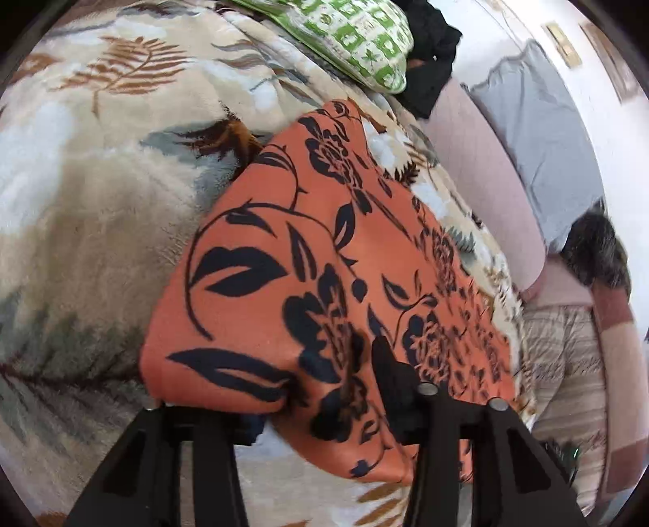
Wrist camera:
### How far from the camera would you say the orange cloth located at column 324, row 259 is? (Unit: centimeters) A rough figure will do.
around 11 centimeters

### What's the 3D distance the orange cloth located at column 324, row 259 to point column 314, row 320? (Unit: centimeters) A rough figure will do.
around 3 centimeters

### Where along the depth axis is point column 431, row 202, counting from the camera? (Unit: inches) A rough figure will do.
around 14 inches

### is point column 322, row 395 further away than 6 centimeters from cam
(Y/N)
Y

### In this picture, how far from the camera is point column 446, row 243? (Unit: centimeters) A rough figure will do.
around 27 centimeters

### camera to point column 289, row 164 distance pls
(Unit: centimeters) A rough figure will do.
around 12 centimeters

